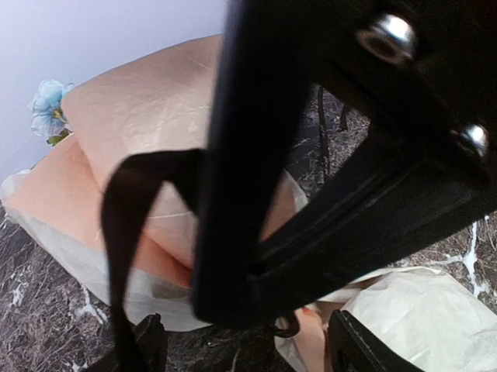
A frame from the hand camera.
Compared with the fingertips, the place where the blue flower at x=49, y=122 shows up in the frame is higher.
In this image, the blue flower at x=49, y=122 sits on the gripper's left.
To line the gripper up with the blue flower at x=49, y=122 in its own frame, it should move 21.6 centimetres left and 5.7 centimetres up.
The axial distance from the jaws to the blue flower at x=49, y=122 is 18.0 centimetres.
